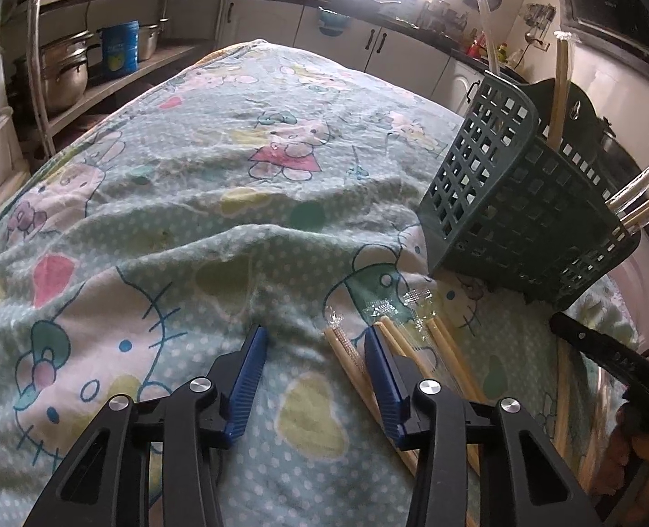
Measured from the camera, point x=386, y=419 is 8.0 cm away.
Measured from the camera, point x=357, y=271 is 14.9 cm away.
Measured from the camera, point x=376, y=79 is 46.0 cm away.
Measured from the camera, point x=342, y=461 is 9.3 cm away.
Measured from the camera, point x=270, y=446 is 8.9 cm away.
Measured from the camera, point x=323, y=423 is 10.1 cm away.
